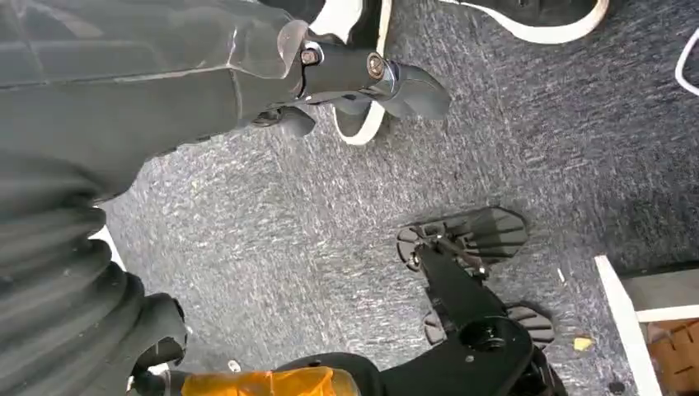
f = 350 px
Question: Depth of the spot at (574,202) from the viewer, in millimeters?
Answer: About 558 mm

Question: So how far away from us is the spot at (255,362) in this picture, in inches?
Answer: About 41.6 in

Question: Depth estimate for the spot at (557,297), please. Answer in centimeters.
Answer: About 60.8 cm

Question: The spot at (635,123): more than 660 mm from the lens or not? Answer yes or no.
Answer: No

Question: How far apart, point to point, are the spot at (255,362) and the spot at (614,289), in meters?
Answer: About 0.943 m

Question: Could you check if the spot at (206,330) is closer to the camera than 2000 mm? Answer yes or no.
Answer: Yes

